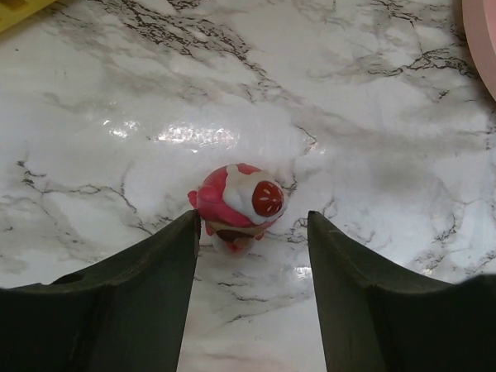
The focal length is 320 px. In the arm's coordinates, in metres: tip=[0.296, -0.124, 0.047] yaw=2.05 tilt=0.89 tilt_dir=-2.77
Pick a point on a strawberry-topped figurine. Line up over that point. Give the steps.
Strawberry-topped figurine: at (240, 200)
Where the gripper would land: (252, 220)
Offset right in the picture ~ -0.007 m
Offset up in the picture ~ 0.010 m
Picture right, in the arm's axes = (cos(yaw), sin(yaw)) = (cos(2.05), sin(2.05)) = (-0.461, 0.887)
Picture up, in the arm's axes = (-sin(yaw), cos(yaw)) = (-0.887, -0.461)
Move = offset right * picture right + offset up * picture up = -0.007 * (-0.461, 0.887) + 0.010 * (-0.887, -0.461) = (-0.006, -0.011) m
Goal = tip + move = (0.296, -0.124) + (-0.006, -0.011) = (0.290, -0.135) m
Length of the move = sqrt((-0.006)**2 + (-0.011)**2) = 0.013 m
Lined up before the move (within 0.02 m)? 0.013 < 0.02, so yes
